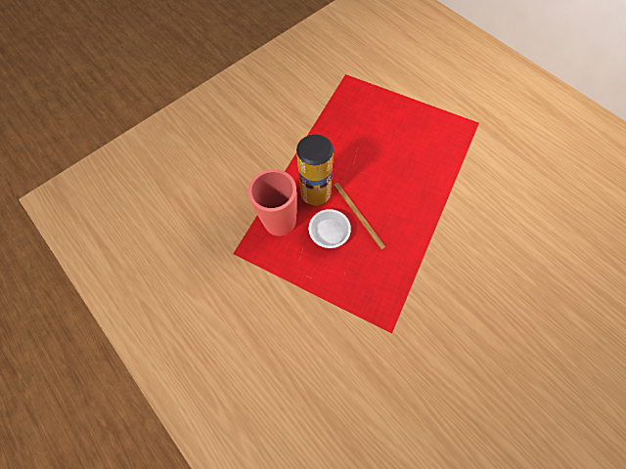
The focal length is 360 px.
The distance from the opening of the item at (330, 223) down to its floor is 1.7 centimetres.
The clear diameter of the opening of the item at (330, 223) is 6.1 centimetres.
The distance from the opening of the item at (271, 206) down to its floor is 10.4 centimetres.
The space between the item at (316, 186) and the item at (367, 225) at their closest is 0.9 centimetres.
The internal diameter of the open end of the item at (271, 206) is 5.9 centimetres.
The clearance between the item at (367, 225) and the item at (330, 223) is 2.5 centimetres.
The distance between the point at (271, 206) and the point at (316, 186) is 9.5 centimetres.
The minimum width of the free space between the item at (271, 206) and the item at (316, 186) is 2.0 centimetres.
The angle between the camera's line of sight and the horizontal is 68°.
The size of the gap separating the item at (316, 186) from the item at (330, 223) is 1.8 centimetres.
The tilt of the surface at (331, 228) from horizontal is 0°.
